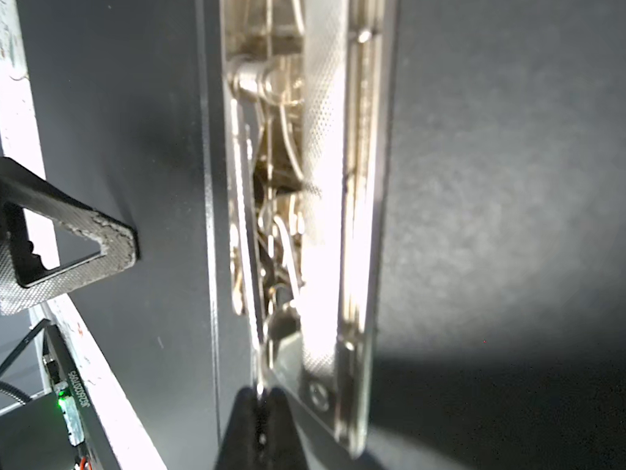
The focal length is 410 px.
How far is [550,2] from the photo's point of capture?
0.044 meters

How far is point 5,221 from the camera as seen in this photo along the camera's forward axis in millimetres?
165

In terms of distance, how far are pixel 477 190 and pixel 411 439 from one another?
4.5 cm

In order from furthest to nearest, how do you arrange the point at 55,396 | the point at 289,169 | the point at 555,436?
the point at 55,396 → the point at 289,169 → the point at 555,436

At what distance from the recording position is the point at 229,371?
13.0cm

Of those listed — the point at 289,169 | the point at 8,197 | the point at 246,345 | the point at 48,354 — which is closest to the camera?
the point at 289,169

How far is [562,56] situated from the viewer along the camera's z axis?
45 mm

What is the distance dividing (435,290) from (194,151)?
0.243ft

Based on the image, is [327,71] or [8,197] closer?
[327,71]

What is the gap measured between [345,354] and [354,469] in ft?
0.084

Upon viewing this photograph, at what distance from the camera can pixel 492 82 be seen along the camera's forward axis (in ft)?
0.167

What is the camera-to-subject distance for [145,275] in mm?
168

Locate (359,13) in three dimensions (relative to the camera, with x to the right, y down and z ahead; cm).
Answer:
(0.7, -3.3, 6.2)

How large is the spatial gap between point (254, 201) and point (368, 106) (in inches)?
1.46

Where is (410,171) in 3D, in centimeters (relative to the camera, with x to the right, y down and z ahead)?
(1.4, -0.9, 6.4)

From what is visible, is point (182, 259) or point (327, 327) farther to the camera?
point (182, 259)

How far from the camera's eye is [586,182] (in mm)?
48

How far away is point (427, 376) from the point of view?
2.90 inches

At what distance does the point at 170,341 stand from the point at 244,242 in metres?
0.084

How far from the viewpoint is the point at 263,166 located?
0.089m

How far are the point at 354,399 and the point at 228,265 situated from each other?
0.046 metres

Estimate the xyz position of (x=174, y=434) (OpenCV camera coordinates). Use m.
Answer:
(-0.061, 0.079, 0.184)

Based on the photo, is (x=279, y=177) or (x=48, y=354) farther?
(x=48, y=354)
